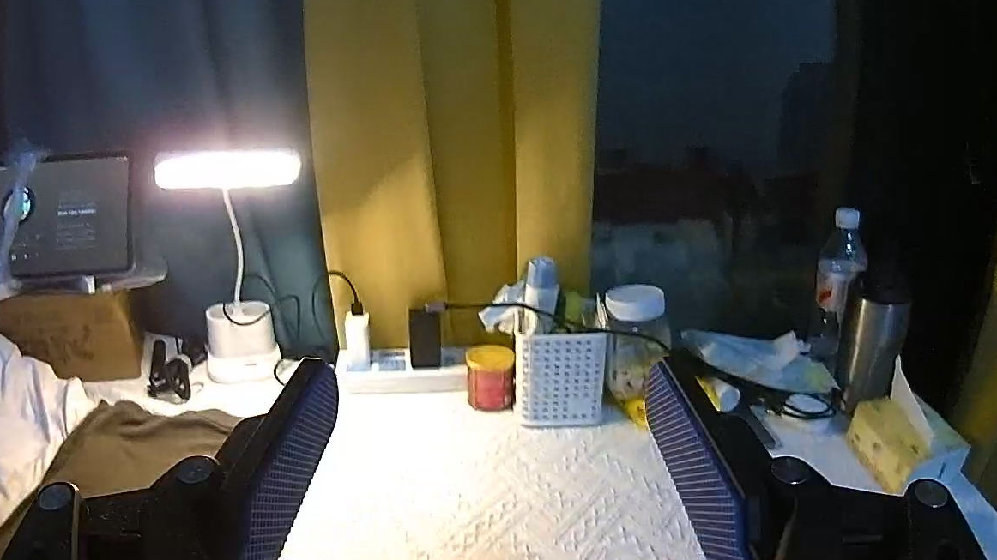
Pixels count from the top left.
Carrying the white perforated basket at 557,368 to the cardboard box at 85,337 means a horizontal move to the left in the frame.
Horizontal move in the image needed to bring the cardboard box at 85,337 to the jar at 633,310: right.
